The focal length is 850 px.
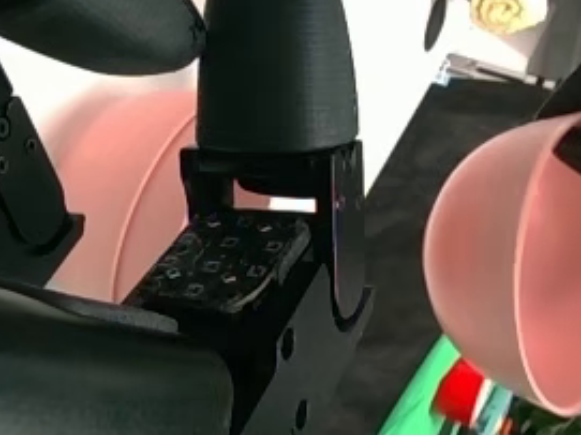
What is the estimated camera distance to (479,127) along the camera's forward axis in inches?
42.51

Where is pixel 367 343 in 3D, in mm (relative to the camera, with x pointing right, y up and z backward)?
(83, -138, -944)

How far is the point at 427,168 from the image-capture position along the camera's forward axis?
1.056 metres

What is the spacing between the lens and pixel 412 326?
95.2cm

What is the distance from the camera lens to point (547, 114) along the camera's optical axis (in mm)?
377

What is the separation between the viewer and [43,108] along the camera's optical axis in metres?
0.330

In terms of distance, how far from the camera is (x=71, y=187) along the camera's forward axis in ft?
1.128

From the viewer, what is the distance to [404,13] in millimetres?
706

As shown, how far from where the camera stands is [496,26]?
29.10 inches

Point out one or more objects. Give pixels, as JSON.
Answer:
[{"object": "lifted bowl", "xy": [534, 264]}]
